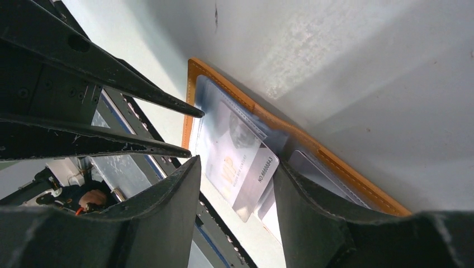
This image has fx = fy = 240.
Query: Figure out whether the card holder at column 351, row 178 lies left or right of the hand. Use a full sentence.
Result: With respect to the fingers, the card holder at column 351, row 178 is located on the right.
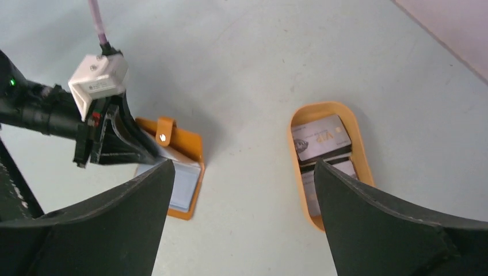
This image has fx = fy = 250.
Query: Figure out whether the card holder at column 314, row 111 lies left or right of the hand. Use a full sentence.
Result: With respect to the fingers, the card holder at column 314, row 111 is located on the right.
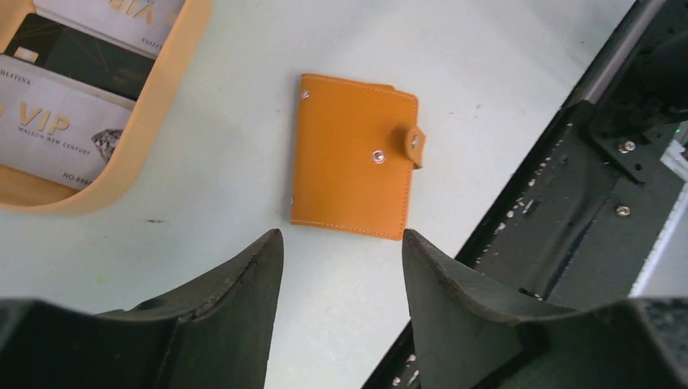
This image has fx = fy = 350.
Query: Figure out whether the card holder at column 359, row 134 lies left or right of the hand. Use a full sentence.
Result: With respect to the fingers, the card holder at column 359, row 134 is located on the right.
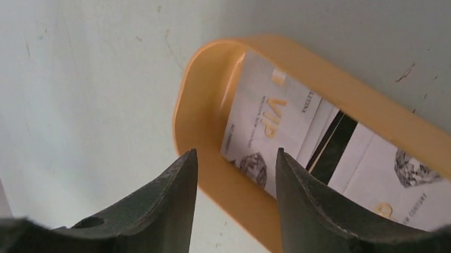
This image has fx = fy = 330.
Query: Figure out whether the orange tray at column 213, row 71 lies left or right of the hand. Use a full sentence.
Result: With respect to the fingers, the orange tray is located on the left.
